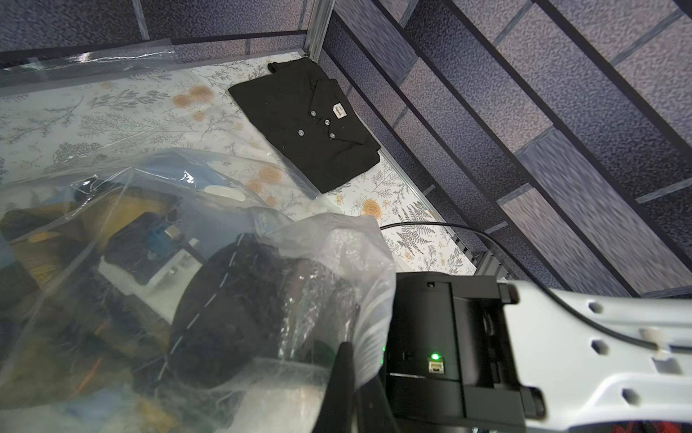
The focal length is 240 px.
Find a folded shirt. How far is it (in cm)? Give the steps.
Location: (310, 123)
Edge pixels: (267, 66), (351, 179)
Size in pixels = √((351 - 267)² + (179 - 66)²) = 141 px
Real size ≈ 31.3 cm
Depth = focal length · real size / size in pixels = 240 · 31.3 / 141 = 53.3 cm
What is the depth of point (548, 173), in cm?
47.1
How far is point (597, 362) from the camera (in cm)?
10.7
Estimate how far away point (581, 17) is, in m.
0.36
